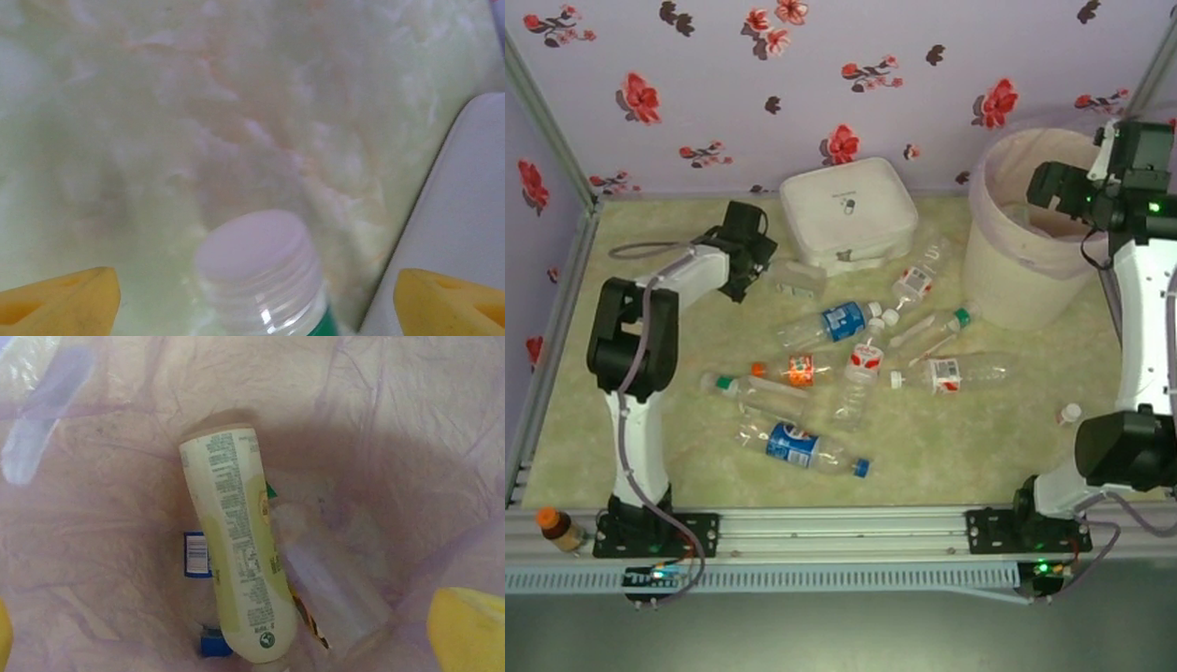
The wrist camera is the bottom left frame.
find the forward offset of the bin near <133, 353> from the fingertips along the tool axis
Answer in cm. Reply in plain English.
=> To be level with the bin near <133, 353>, the gripper must still advance 20.2 cm.
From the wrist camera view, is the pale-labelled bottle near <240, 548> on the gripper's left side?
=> No.
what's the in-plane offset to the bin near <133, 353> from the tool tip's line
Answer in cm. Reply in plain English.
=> To line the gripper up with the bin near <133, 353>, it should move 5.1 cm left and 1.6 cm up.
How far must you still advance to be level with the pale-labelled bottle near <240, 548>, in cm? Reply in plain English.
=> The forward offset of the pale-labelled bottle near <240, 548> from the gripper's fingertips along the tool axis is 19.4 cm.
